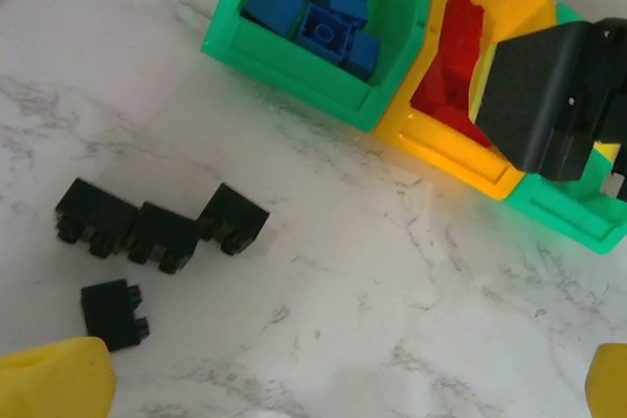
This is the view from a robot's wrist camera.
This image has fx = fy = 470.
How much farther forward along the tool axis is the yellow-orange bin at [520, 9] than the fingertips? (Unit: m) 0.376 meters.
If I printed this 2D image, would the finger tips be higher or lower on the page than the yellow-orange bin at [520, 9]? Lower.
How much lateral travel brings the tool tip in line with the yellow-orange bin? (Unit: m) Right by 0.143 meters.
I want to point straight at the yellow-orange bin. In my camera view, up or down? Up.
